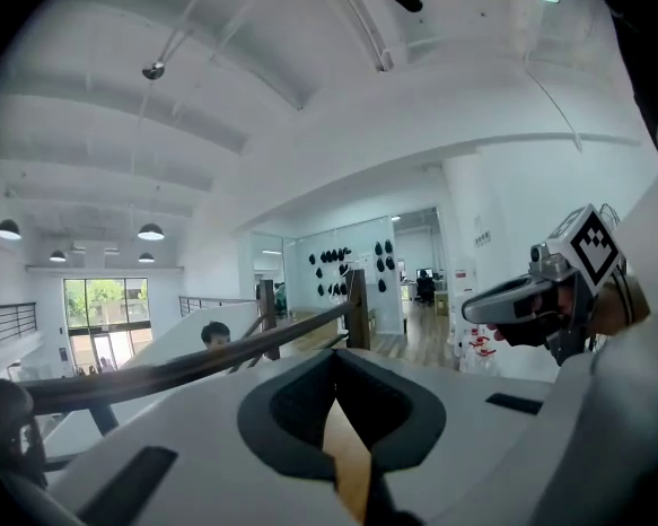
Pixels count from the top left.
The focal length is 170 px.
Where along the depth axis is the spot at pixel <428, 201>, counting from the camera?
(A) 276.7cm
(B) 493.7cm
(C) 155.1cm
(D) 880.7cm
A
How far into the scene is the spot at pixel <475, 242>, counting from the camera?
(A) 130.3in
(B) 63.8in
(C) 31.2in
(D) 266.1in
B
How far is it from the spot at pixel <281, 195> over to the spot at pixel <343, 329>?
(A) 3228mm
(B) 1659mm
B
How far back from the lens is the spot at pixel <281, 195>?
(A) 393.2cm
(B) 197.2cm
B
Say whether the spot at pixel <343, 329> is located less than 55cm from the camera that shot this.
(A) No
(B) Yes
A
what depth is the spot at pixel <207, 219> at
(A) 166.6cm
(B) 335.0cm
B
